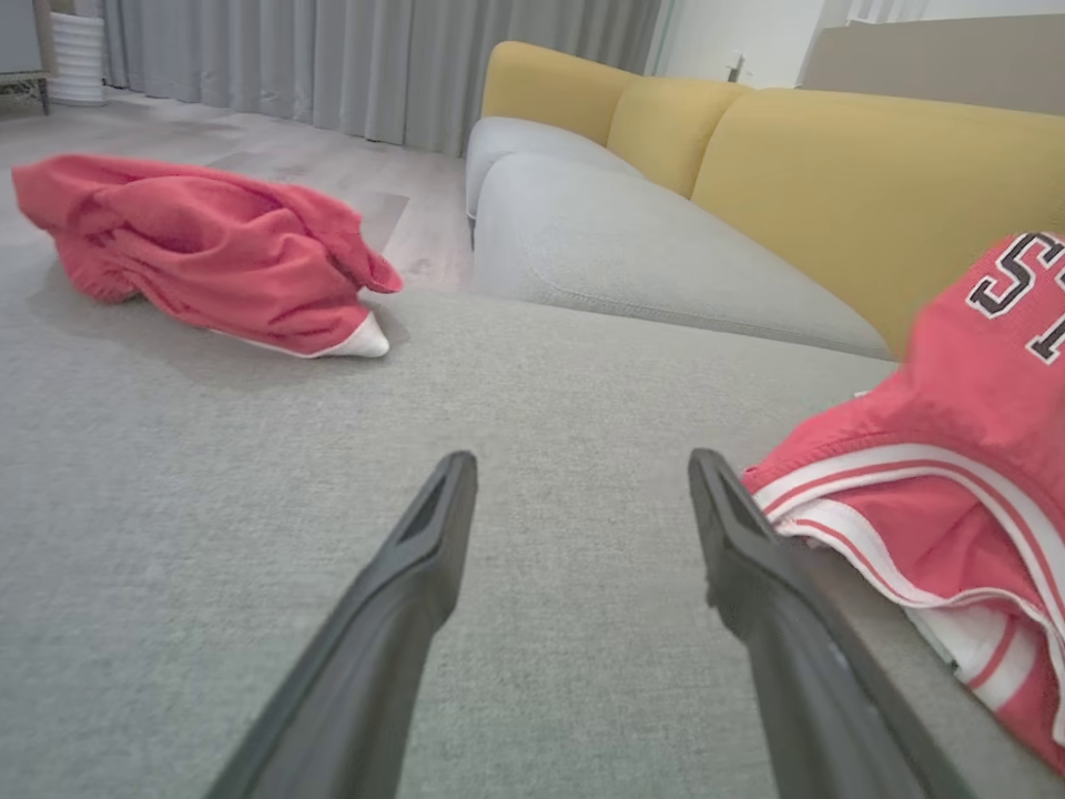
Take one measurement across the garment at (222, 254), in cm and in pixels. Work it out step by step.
Actual span ≈ 19.0 cm
Opposite edges: (23, 212), (394, 291)
Apparent span = √((394 - 23)² + (291 - 212)²) = 379 px
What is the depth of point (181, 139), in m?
2.191
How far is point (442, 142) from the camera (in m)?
3.314
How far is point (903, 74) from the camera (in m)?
1.284
